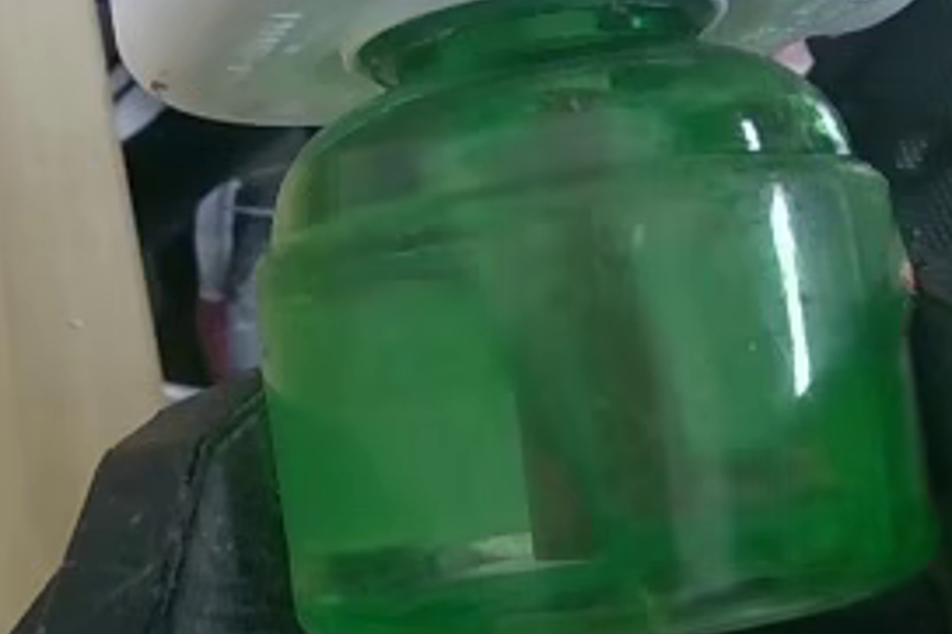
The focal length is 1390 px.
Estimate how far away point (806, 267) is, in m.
0.080
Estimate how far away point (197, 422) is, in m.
0.090
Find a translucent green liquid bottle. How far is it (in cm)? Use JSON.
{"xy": [586, 281], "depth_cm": 7.7}
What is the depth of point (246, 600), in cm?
8.2
